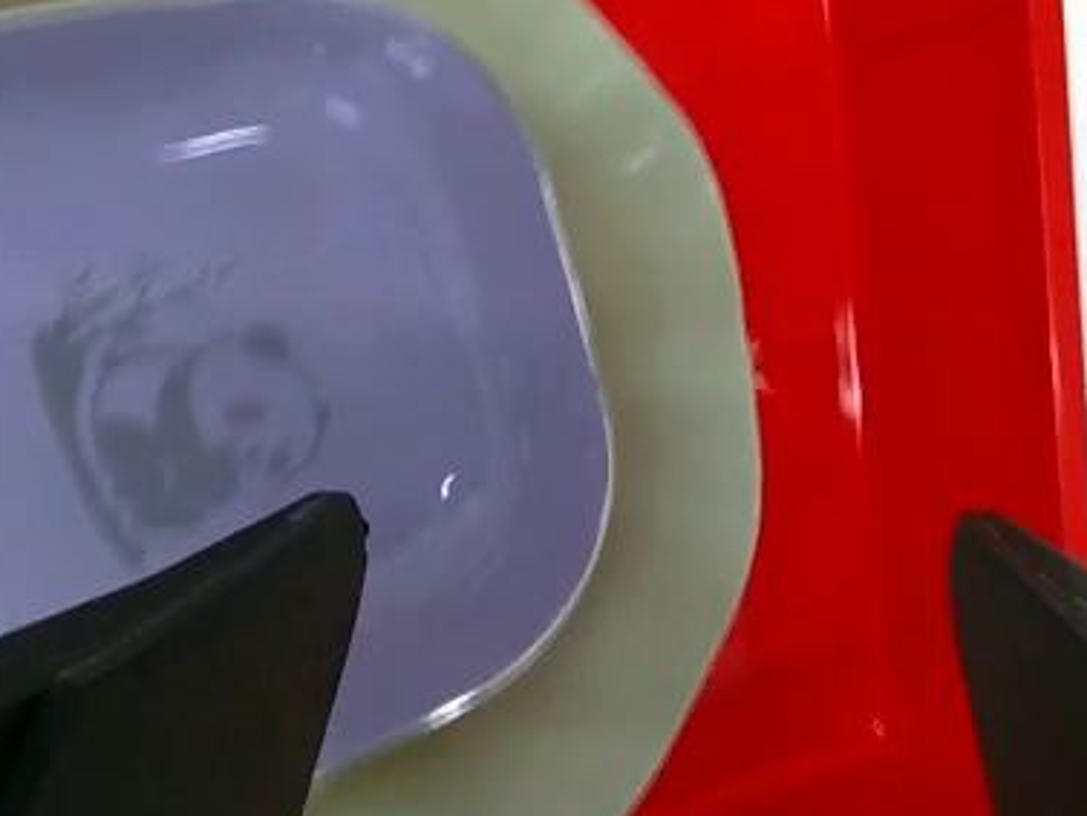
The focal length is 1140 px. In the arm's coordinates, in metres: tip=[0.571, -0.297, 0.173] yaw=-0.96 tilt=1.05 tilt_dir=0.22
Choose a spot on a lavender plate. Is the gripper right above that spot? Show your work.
Lavender plate: at (139, 272)
Where the gripper would land: (394, 497)
Offset right in the picture ~ -0.051 m
Offset up in the picture ~ 0.043 m
Picture right, in the arm's axes = (cos(yaw), sin(yaw)) = (cos(-0.96), sin(-0.96)) = (0.574, -0.819)
Picture up, in the arm's axes = (-sin(yaw), cos(yaw)) = (0.819, 0.574)
Move = offset right * picture right + offset up * picture up = -0.051 * (0.574, -0.819) + 0.043 * (0.819, 0.574) = (0.006, 0.066) m
Goal = tip + move = (0.571, -0.297) + (0.006, 0.066) = (0.577, -0.231) m
Length of the move = sqrt(0.006**2 + 0.066**2) = 0.066 m
Lined up (within 0.02 m)? 0.066 >= 0.02, so no
